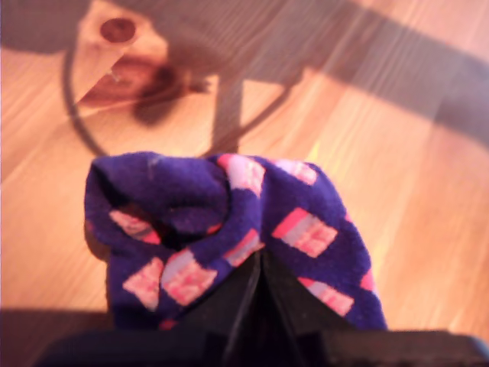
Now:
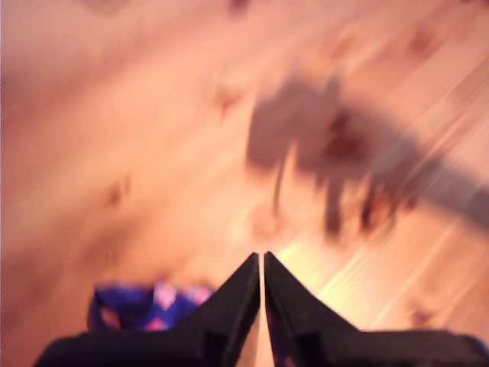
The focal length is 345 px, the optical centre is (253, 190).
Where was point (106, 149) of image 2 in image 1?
out of view
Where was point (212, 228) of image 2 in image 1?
out of view
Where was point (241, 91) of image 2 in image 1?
out of view
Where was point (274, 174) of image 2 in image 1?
out of view
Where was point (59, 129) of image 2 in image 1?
out of view
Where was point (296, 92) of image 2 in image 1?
out of view
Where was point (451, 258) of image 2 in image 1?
[397, 283]
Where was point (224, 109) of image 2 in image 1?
out of view
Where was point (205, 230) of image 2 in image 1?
out of view
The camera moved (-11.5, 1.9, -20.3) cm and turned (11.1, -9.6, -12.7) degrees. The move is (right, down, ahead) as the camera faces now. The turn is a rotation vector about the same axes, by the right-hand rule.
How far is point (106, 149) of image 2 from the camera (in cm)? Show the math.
In image 1: out of view, so can't triangulate
Estimated depth ≈ 32.5 cm
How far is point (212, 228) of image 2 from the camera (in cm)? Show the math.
In image 1: out of view, so can't triangulate
Estimated depth ≈ 31.1 cm
